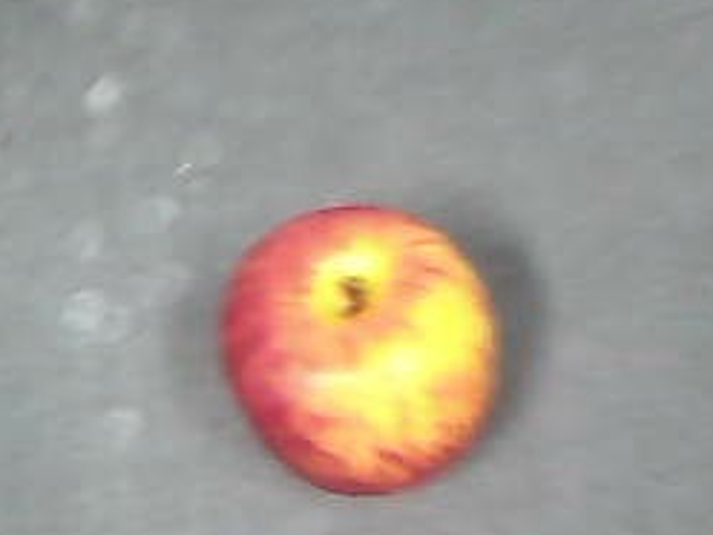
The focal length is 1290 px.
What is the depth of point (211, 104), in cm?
46.0
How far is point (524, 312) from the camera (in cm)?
38.9
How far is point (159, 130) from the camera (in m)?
0.462
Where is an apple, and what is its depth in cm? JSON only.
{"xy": [357, 317], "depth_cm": 33.7}
